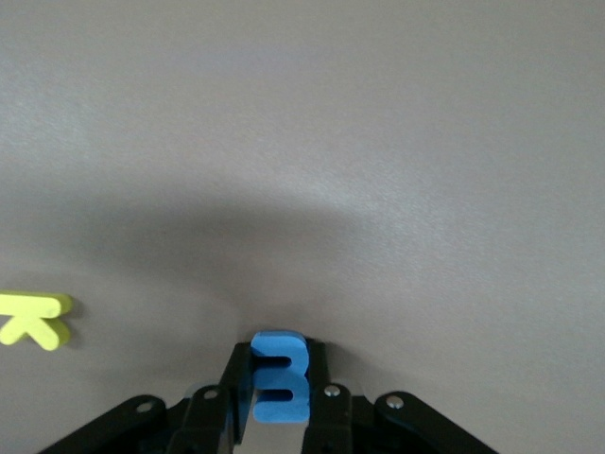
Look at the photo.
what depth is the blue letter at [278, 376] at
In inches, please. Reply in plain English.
The blue letter at [278, 376] has a depth from the camera of 5.7 in.
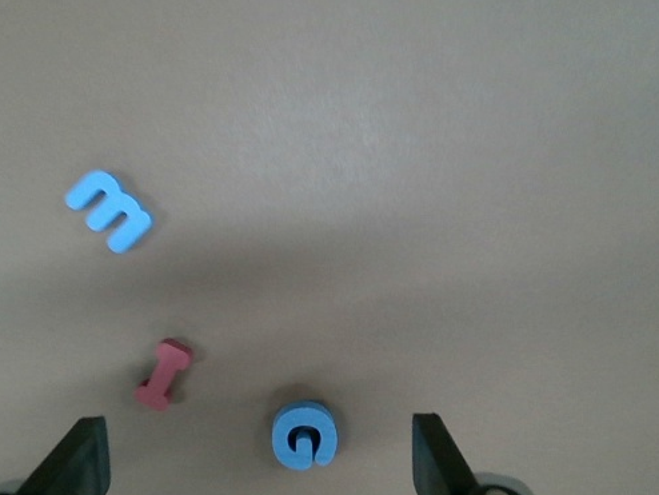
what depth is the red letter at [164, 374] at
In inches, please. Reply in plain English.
The red letter at [164, 374] has a depth from the camera of 9.4 in.
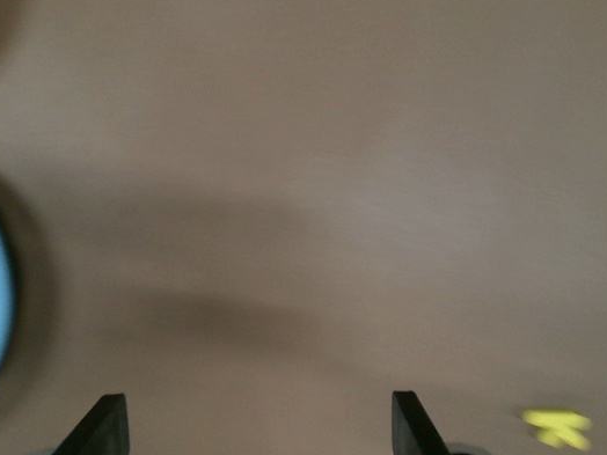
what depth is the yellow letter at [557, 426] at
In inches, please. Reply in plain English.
The yellow letter at [557, 426] has a depth from the camera of 10.8 in.
